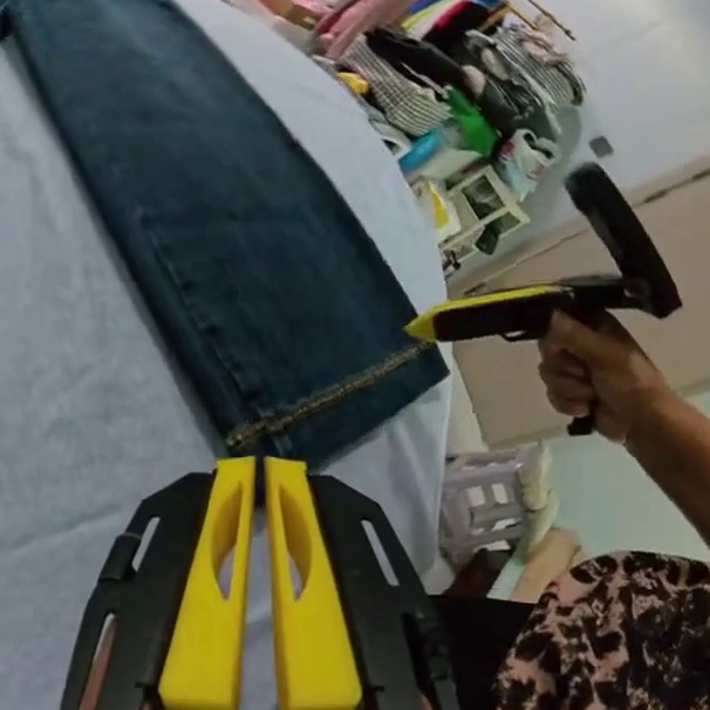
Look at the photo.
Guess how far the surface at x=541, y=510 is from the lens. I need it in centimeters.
157.4 centimeters.

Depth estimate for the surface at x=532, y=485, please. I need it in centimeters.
Estimated at 153.5 centimeters.

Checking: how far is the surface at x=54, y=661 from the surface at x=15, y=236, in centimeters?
Estimated: 25.4 centimeters.

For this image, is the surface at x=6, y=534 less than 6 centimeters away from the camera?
no

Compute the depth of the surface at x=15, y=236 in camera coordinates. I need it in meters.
Depth: 0.184 meters.

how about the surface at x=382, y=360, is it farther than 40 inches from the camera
no

